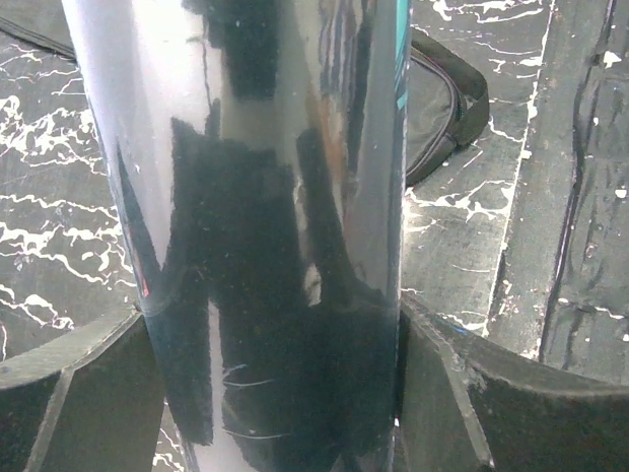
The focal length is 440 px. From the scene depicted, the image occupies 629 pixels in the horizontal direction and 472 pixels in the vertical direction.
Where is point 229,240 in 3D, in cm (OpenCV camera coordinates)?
(-1.5, 0.1, 7.5)

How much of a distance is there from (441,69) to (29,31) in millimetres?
449

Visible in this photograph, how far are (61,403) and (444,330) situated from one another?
0.079m

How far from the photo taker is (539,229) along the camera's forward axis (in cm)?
29.8

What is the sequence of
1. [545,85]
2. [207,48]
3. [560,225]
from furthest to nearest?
[545,85], [560,225], [207,48]

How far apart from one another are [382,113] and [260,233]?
1.16 inches

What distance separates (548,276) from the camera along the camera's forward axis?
291mm

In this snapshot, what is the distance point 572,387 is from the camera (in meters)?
0.068

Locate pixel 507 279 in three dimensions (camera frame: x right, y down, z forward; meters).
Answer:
(0.127, 0.029, 0.297)

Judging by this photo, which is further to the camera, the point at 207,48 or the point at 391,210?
the point at 391,210

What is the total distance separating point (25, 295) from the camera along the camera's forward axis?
1.259 feet

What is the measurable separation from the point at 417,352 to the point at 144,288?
66mm

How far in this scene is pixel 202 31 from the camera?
61 mm

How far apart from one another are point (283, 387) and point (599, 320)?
260 millimetres

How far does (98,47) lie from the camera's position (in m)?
0.067

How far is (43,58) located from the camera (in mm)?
456

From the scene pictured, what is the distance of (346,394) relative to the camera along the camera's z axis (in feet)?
0.314

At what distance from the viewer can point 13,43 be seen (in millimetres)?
475

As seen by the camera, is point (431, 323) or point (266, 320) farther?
point (431, 323)

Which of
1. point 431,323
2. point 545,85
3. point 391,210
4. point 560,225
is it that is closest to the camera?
point 391,210

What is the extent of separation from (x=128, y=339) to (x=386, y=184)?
67 millimetres

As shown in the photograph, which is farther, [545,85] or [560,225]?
[545,85]

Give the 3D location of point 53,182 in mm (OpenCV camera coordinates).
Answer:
(-253, -52, 409)
